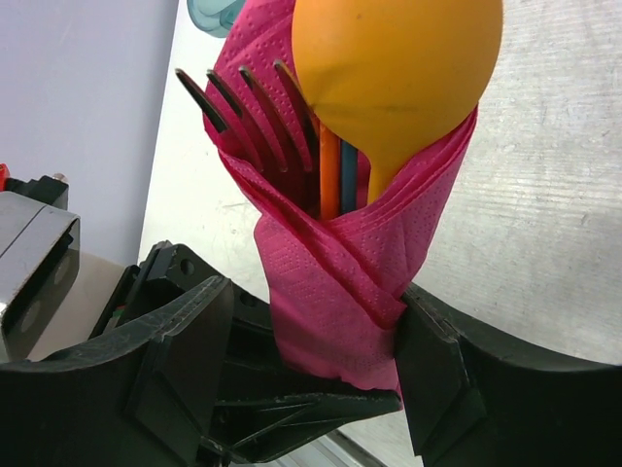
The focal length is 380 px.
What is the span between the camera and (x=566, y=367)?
6.0cm

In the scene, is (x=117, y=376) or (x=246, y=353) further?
(x=246, y=353)

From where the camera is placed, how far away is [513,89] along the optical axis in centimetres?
25.8

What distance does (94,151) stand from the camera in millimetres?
638

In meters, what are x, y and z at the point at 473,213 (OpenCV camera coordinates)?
(0.117, -0.013, 0.271)

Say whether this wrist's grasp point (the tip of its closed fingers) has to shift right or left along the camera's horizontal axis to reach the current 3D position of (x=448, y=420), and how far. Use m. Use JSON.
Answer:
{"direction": "right", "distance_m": 0.034}

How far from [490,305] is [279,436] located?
16.3 cm

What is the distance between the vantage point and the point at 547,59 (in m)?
0.244

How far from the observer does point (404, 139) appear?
0.080 meters

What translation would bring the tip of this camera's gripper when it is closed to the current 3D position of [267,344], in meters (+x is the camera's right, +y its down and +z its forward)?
(-0.016, 0.032, 0.023)

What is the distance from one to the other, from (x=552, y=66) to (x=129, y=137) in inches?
25.35

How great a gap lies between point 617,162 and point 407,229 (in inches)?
7.80

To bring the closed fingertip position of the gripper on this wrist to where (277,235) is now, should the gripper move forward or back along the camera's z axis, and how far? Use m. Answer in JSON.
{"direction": "back", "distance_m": 0.038}

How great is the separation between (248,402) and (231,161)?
0.104 metres

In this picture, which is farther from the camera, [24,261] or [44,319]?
[44,319]

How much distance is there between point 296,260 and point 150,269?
0.284ft

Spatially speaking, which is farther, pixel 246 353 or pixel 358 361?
pixel 246 353

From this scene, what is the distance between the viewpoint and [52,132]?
0.590 metres

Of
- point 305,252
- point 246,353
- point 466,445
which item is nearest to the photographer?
point 466,445

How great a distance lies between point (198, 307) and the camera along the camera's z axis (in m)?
0.108

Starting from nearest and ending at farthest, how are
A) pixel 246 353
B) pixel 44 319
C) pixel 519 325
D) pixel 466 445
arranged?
pixel 466 445 < pixel 44 319 < pixel 246 353 < pixel 519 325

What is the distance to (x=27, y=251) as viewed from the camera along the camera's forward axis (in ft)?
0.352

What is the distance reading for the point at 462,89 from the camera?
2.81 inches

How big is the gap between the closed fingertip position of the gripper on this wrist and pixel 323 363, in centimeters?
3.4

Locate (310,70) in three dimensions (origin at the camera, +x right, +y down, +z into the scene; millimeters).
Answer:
(0, -32, 75)

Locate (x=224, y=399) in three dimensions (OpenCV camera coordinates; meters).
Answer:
(-0.034, 0.066, 0.151)

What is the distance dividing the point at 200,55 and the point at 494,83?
463 mm
